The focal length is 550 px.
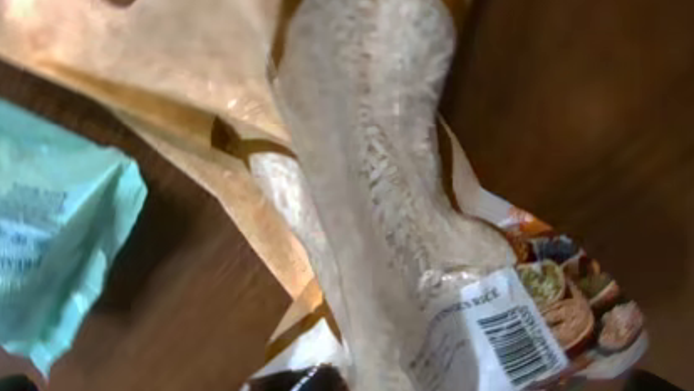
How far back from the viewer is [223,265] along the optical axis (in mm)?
177

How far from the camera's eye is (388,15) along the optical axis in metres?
0.117

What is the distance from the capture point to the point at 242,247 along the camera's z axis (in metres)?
0.174

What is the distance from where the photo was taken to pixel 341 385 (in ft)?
0.550

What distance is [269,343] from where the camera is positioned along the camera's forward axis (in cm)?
19.1

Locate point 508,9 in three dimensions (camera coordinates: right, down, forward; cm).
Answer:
(4.4, -5.0, 14.9)

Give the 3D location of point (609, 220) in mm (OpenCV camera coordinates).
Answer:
(87, 8, 179)

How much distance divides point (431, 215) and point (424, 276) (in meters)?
0.017

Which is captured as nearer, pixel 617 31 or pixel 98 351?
pixel 617 31

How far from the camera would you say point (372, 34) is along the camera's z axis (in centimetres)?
11.9

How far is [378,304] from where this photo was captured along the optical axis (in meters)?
0.146

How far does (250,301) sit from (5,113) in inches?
3.57

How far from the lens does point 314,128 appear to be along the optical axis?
0.401ft

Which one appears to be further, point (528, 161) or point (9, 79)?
point (528, 161)

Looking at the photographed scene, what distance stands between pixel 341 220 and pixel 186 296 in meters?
0.074

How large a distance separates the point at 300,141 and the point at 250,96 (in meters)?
0.016

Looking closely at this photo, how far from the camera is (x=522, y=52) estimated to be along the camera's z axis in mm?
154

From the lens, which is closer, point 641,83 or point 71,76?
point 71,76

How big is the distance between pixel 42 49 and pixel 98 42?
0.59 inches

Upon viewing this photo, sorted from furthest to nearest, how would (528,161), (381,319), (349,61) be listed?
1. (528,161)
2. (381,319)
3. (349,61)

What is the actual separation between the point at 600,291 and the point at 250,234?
10.3 cm

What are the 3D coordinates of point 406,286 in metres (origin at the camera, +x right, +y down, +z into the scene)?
(0.016, 0.024, 0.146)

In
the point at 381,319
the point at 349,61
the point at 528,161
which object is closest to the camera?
the point at 349,61
